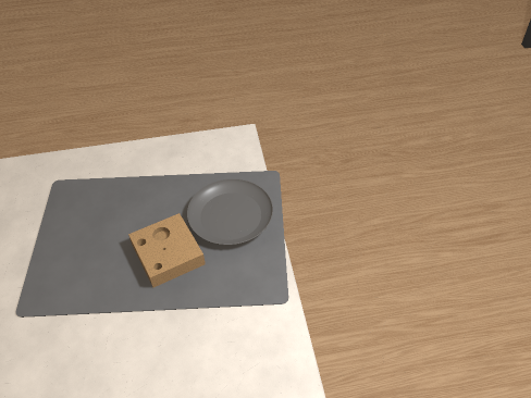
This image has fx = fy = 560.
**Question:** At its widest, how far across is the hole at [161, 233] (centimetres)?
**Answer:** 2.7

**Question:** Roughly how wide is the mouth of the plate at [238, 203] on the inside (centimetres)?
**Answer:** 13.7

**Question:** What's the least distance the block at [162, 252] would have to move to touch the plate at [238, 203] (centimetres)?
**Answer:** 0.6

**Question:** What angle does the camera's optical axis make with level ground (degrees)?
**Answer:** 49

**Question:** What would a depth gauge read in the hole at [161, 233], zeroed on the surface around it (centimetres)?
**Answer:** 1.0

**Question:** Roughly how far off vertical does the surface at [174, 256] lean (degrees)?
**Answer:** 90

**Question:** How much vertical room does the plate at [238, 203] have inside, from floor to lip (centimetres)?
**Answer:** 1.4

